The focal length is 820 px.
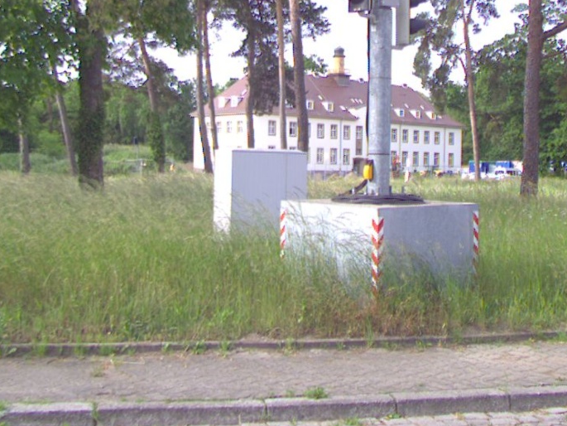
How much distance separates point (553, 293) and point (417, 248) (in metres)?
1.57

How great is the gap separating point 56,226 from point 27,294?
166cm

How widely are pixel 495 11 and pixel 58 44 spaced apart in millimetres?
62350

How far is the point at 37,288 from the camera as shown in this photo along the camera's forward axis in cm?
703

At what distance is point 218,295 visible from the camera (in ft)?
24.1

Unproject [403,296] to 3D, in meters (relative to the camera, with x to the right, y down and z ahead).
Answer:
(1.03, 0.68, 7.10)

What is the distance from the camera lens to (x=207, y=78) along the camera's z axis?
5452 centimetres

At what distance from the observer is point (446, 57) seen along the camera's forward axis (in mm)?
73457

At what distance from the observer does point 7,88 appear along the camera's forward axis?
18.3 m

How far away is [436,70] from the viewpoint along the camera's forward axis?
7233cm

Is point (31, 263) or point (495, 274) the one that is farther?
point (495, 274)

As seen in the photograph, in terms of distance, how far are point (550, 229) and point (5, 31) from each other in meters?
14.7

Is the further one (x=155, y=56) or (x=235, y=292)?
(x=155, y=56)

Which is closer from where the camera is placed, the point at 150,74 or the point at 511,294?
the point at 511,294

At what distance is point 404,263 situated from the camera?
7.35 metres

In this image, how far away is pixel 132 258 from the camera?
7.54 m

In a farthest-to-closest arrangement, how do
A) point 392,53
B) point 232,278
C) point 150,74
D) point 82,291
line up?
point 150,74 → point 392,53 → point 232,278 → point 82,291

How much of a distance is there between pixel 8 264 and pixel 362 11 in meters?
3.98

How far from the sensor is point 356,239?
7067 millimetres

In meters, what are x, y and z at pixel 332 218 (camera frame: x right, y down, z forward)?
(0.42, 0.04, 7.14)

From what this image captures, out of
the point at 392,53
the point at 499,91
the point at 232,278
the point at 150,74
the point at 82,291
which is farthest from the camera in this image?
the point at 499,91

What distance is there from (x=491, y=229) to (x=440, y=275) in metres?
2.55

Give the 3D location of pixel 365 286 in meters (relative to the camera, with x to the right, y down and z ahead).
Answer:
(0.70, 0.60, 7.07)
